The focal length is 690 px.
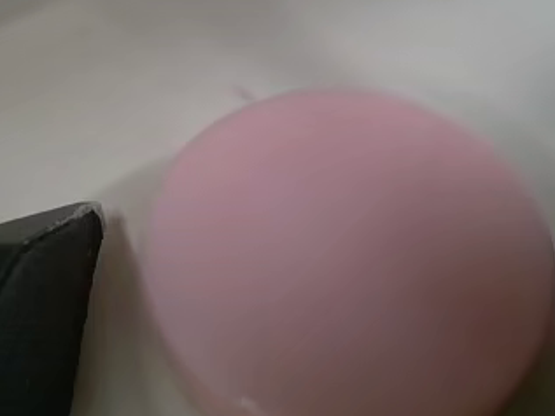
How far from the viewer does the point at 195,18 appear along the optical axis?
0.418ft

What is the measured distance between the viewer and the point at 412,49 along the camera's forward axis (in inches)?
4.85

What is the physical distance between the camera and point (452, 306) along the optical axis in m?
0.08

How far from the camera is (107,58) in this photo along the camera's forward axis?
120 millimetres

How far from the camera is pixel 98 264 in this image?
3.69 inches

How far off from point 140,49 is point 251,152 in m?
0.04

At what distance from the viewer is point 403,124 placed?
95 millimetres

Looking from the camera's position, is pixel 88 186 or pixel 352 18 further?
pixel 352 18

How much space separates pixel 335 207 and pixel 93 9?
0.223 ft

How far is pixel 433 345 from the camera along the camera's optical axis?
0.08 meters

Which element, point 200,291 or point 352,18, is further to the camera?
point 352,18

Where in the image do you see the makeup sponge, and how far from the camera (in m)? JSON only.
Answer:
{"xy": [352, 277], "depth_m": 0.084}

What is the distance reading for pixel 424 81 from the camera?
0.12m

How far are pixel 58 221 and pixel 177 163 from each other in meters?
0.02

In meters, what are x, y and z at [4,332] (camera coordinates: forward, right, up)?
(0.069, -0.027, -0.012)

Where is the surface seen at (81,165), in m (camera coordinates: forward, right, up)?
(0.105, -0.030, 0.007)

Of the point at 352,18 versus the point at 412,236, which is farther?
the point at 352,18

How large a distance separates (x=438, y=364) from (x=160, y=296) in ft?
0.11
